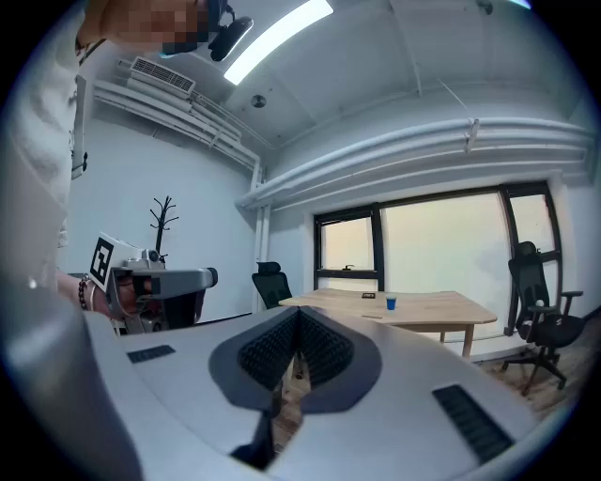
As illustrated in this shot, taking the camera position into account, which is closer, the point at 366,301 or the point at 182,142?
the point at 366,301

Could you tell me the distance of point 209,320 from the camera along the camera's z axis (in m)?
1.767

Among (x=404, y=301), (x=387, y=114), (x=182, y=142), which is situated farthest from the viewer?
(x=182, y=142)

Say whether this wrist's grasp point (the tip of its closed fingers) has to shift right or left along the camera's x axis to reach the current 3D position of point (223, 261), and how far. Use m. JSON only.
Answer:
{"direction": "left", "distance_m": 1.228}

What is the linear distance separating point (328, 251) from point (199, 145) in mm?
2747

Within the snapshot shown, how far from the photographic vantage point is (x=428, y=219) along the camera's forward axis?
1.333 metres

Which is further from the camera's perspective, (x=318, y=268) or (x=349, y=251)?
(x=318, y=268)

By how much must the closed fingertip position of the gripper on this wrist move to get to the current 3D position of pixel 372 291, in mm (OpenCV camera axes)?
(744, 530, 1196)

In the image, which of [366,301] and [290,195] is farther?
[290,195]

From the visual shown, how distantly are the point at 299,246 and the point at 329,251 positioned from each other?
46.6 cm

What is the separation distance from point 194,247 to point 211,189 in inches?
37.85

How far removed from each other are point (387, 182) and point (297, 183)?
1.075 metres

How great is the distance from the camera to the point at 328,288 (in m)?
1.602

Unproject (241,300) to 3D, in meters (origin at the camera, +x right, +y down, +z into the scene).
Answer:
(-1.016, 1.140, 2.242)

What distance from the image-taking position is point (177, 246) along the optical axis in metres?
1.578

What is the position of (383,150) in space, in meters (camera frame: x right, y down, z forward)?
(0.788, -0.793, 1.114)

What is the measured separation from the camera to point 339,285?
188.1 cm

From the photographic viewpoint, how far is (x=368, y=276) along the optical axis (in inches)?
64.45

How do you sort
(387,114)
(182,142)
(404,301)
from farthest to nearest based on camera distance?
(182,142), (387,114), (404,301)

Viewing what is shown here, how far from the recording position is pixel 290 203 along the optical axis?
227.1 centimetres

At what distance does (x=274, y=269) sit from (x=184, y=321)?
1.675 meters

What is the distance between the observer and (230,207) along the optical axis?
2284mm

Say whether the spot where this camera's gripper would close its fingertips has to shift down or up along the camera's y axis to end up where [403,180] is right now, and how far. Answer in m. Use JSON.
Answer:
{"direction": "up", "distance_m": 0.636}

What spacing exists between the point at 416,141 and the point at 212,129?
8.036ft

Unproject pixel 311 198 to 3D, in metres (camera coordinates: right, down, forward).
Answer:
(0.162, -0.527, 2.033)

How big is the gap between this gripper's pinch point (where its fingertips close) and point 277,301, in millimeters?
1582

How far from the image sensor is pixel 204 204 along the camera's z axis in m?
1.922
